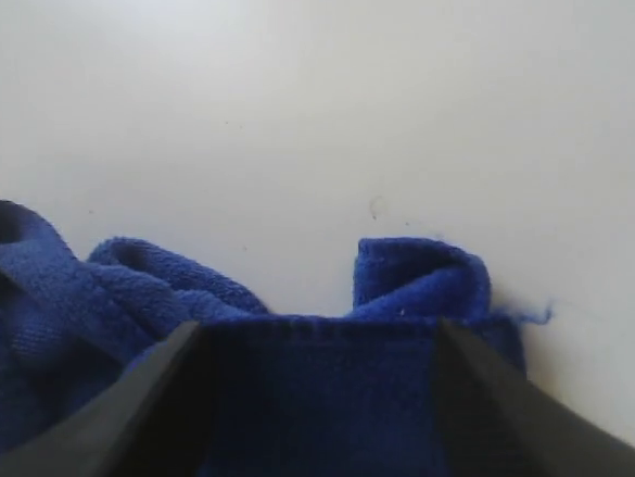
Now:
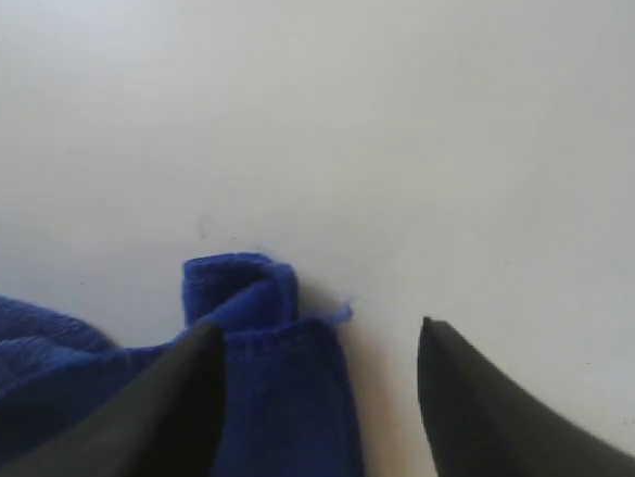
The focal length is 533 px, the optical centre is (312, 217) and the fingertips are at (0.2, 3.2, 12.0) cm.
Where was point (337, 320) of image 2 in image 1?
[527, 320]
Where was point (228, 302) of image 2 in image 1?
[409, 285]
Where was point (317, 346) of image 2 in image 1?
[504, 344]
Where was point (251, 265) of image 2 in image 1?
[439, 252]
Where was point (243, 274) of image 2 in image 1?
[430, 259]
